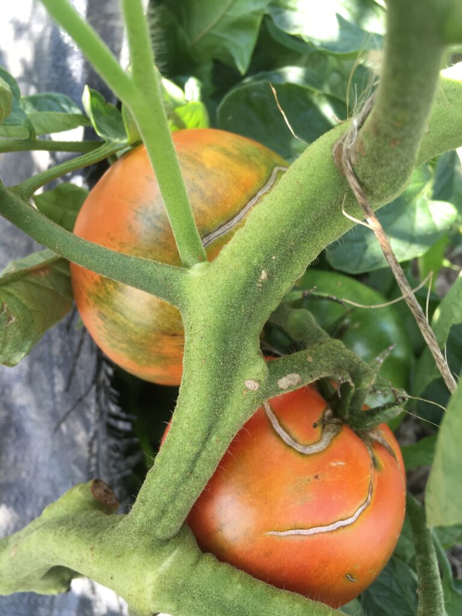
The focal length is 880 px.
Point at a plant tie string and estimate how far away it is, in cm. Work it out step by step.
Pixel: (382, 239)
Opposite edges: (345, 133), (452, 392)
Apparent span = sqrt((452 - 345)^2 + (392 - 133)^2) = 280 px
Real span: about 8.2 cm
Distance = focal length * real span / apparent span = 880 * 8.2 / 280 = 25.8 cm
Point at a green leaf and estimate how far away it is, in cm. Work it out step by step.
Pixel: (400, 229)
Opposite edges: (332, 266), (446, 202)
Apparent span = sqrt((446 - 332)^2 + (266 - 202)^2) = 131 px
Real span: about 6.3 cm
Distance = focal length * real span / apparent span = 880 * 6.3 / 131 = 42.3 cm
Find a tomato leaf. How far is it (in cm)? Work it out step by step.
Pixel: (271, 121)
Opposite edges: (216, 109), (344, 116)
Apparent span = sqrt((344 - 216)^2 + (116 - 109)^2) = 128 px
Real span: about 6.2 cm
Distance = focal length * real span / apparent span = 880 * 6.2 / 128 = 42.6 cm
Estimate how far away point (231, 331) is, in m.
0.274
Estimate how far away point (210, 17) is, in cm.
44.5
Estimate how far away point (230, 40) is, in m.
0.448
